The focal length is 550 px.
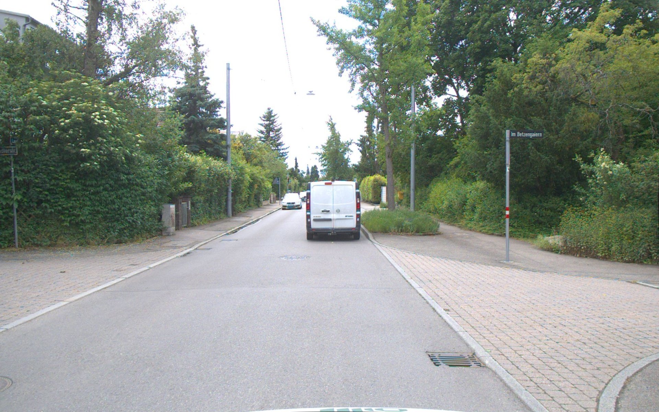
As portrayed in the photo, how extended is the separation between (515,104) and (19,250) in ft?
53.3

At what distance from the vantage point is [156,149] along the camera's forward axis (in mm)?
20416

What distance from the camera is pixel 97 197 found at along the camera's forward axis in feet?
52.6

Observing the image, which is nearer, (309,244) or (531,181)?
(309,244)

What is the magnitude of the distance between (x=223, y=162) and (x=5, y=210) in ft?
57.9

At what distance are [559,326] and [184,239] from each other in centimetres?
1485

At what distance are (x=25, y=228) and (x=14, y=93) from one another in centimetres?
338

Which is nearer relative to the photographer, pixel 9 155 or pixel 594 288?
pixel 594 288

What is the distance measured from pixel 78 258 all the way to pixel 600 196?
1465 centimetres

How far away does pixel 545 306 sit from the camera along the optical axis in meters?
8.53

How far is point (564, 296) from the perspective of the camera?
364 inches

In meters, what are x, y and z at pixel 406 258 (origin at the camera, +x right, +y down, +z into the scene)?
(1.78, 1.33, 13.78)

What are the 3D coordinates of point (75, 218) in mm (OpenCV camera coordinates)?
(-7251, 430, 15474)

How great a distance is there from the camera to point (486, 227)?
2150cm

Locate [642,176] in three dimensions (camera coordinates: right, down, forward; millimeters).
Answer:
(8649, -697, 15592)

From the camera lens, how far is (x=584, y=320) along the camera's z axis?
7.57 metres

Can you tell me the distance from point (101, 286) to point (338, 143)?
68.2 metres

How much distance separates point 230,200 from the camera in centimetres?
3453

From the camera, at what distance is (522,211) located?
20.6 meters

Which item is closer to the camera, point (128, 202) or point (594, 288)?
point (594, 288)

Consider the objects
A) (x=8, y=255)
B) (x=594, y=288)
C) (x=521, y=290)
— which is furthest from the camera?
(x=8, y=255)

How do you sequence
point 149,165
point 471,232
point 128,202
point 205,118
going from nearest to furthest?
point 128,202 → point 149,165 → point 471,232 → point 205,118

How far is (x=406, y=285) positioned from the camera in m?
9.79
